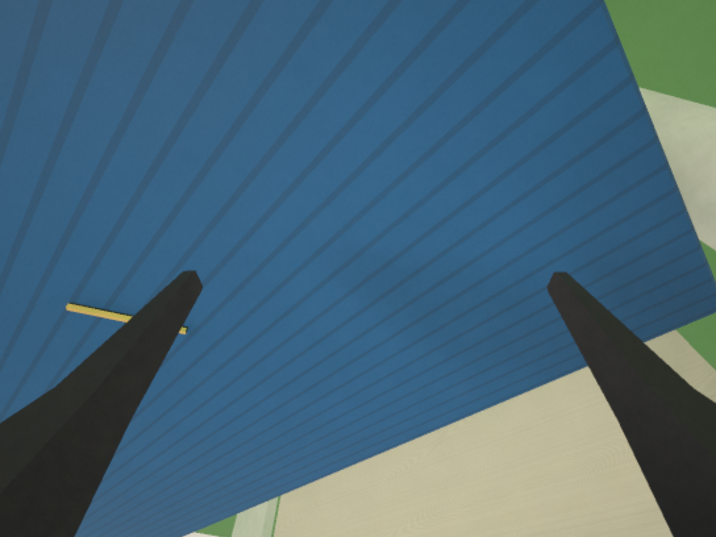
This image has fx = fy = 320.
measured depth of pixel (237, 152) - 11 centimeters
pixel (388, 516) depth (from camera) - 56 centimeters
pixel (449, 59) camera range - 9 centimeters
